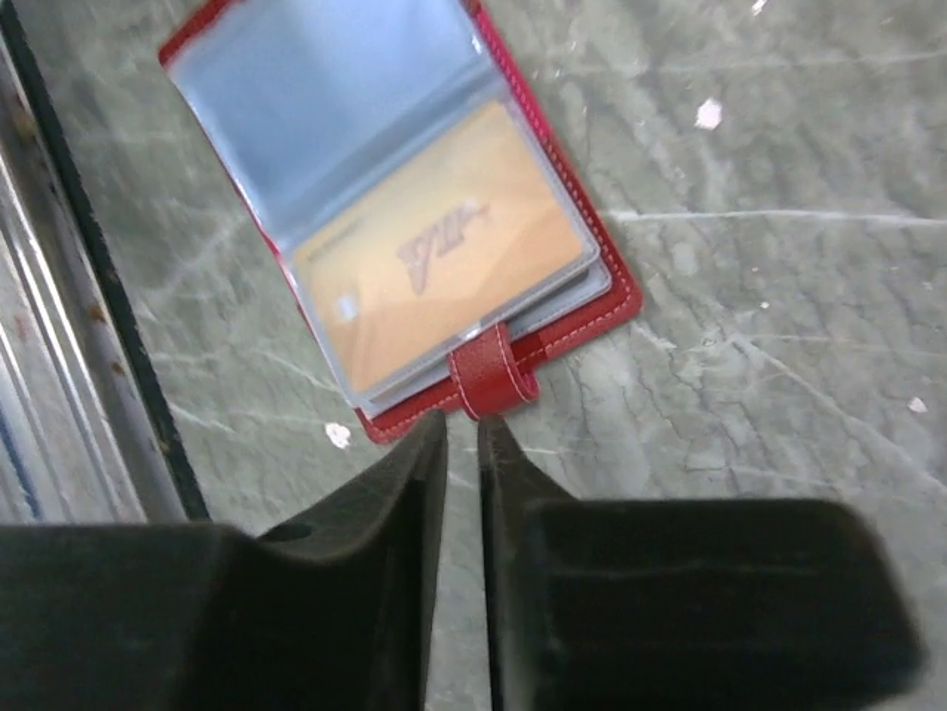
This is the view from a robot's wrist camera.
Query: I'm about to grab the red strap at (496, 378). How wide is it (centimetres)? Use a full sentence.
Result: The red strap at (496, 378) has a width of 2.0 centimetres.
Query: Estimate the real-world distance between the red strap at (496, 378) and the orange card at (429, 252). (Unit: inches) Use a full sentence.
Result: A string stretched from the red strap at (496, 378) to the orange card at (429, 252) would measure 1.7 inches.
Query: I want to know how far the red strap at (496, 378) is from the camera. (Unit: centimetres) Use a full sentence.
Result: From the viewpoint of this photo, the red strap at (496, 378) is 17.2 centimetres away.
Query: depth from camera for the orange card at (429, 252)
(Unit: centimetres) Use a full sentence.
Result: From the viewpoint of this photo, the orange card at (429, 252) is 17.6 centimetres away.
